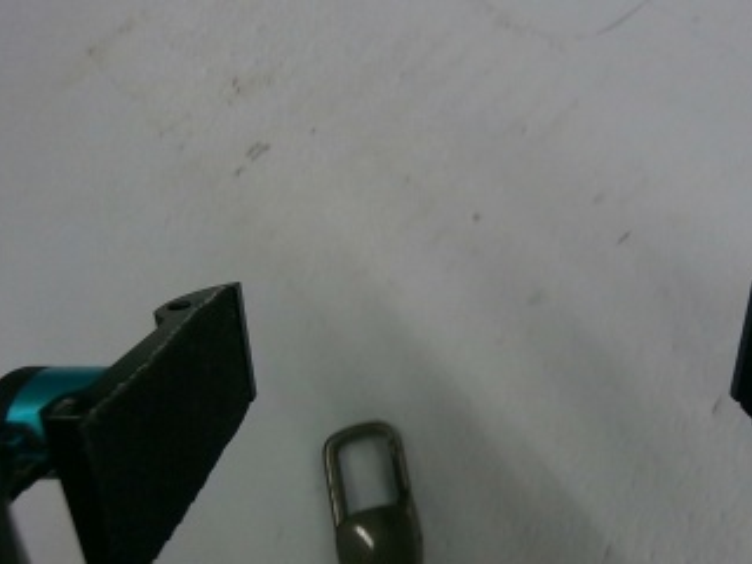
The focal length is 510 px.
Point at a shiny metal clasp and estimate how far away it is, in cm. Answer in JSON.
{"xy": [379, 536], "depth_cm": 12.3}
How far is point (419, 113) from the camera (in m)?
0.176
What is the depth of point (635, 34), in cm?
17.6
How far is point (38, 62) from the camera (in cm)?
21.3
